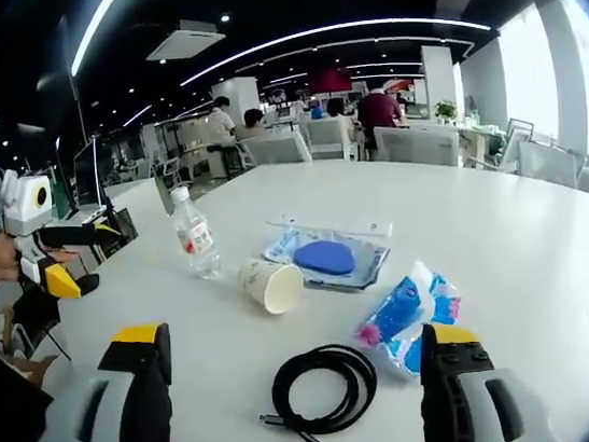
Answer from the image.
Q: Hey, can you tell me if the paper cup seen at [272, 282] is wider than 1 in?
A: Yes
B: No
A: A
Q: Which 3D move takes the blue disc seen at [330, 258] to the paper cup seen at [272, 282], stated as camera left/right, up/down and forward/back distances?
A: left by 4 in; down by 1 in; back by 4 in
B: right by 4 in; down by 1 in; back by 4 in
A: A
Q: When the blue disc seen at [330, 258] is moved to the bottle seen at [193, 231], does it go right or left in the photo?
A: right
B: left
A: B
